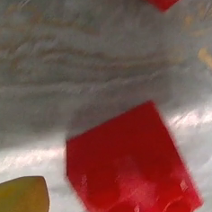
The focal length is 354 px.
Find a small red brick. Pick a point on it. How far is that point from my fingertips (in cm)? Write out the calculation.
Where the fingertips would meet: at (153, 195), depth ≈ 9.3 cm
Small red brick: at (131, 179), depth ≈ 10.0 cm
Forward = object depth - fingertip depth = 10.0 - 9.3 = 0.7 cm
Right of the fingertips ≈ -0.6 cm
Down from the fingertips ≈ -0.2 cm
Total distance = √(forward² + right² + down²) = √(0.7² + (-0.6)² + (-0.2)²) = 0.9 cm
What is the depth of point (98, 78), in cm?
10.9
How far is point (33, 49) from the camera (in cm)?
10.3
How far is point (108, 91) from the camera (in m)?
0.11
